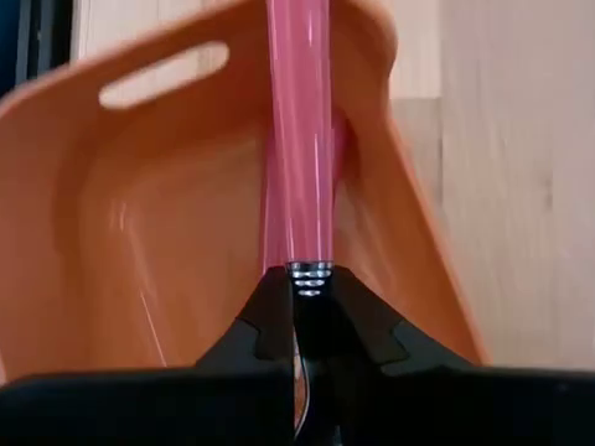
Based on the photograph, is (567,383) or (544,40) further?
(544,40)

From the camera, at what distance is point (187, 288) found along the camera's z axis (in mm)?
192

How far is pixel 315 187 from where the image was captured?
9.6 cm

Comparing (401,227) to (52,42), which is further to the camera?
(52,42)

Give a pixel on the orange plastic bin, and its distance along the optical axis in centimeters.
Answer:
(114, 236), 19.0 centimeters

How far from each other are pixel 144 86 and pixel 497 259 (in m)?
0.189

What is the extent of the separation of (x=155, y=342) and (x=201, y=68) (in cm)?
13.7

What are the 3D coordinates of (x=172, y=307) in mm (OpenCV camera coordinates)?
(-60, 41, 192)

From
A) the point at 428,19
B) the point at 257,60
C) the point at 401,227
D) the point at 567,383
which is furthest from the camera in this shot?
the point at 428,19

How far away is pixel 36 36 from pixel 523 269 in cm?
26.9

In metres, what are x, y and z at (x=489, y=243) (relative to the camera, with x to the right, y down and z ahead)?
(0.085, 0.009, 0.183)

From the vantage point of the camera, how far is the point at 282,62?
9.6 centimetres

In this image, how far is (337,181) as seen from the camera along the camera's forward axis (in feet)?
0.611

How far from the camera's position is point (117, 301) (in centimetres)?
18.3

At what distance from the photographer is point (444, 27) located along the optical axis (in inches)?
7.47

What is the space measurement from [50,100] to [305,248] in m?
0.097

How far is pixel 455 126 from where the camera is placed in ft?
0.613

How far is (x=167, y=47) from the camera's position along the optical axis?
0.121 metres

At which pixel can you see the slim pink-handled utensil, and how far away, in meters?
[295,136], 0.095 meters
